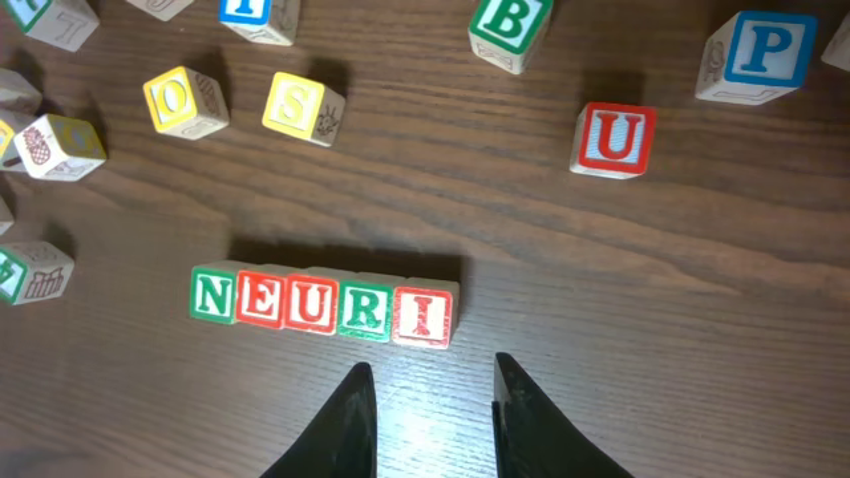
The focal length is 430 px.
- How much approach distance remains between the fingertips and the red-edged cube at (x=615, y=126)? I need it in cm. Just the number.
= 12.7
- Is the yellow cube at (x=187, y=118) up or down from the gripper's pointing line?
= up
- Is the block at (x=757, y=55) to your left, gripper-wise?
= no
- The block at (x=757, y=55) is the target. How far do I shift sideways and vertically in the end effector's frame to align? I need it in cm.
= right: 14.2; up: 6.6
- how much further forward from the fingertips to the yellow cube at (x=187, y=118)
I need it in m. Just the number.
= 0.174
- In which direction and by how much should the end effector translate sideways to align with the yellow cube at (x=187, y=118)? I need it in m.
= left: 0.132
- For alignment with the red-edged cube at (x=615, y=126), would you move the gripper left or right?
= right
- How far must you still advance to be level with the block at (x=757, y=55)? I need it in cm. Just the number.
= 12.6
